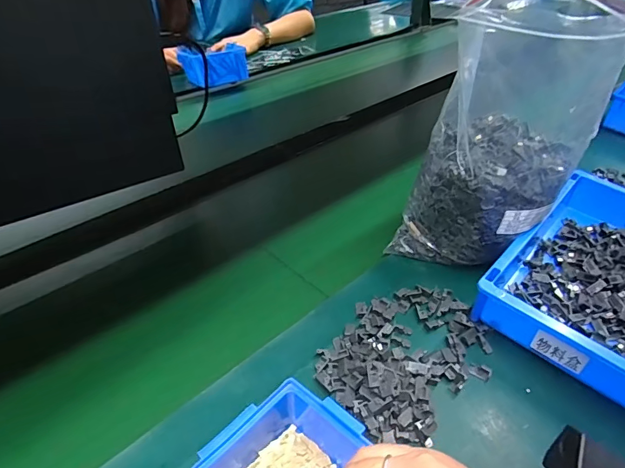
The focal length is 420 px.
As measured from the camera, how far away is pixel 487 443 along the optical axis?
0.358 metres

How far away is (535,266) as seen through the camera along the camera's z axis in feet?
1.616

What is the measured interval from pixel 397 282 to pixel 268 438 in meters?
0.230

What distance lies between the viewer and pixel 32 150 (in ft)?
1.711

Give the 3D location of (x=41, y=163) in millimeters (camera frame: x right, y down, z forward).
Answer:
(-307, -80, 531)

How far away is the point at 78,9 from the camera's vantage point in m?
0.492

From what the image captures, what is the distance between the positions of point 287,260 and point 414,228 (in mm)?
168

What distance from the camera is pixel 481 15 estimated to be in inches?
13.45

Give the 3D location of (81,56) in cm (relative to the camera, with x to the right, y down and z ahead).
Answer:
(-25.3, -19.6, 51.4)

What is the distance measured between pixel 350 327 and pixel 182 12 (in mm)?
1189

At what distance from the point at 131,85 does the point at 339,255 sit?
1.084 feet

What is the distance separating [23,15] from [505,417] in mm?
619

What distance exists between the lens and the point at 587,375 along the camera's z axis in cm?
37.4

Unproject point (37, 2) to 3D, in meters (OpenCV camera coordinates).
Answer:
(-0.274, -0.232, 0.472)

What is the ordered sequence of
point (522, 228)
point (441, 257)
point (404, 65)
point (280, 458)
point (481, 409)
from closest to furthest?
point (280, 458) → point (481, 409) → point (522, 228) → point (441, 257) → point (404, 65)

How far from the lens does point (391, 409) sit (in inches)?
14.51

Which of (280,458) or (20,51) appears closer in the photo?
(280,458)

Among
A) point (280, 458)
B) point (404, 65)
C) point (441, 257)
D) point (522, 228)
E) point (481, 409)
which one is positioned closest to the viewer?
point (280, 458)

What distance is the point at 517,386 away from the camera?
40.2cm

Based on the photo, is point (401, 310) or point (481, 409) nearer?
point (481, 409)

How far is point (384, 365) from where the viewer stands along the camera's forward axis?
400mm

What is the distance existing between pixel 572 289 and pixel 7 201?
653mm
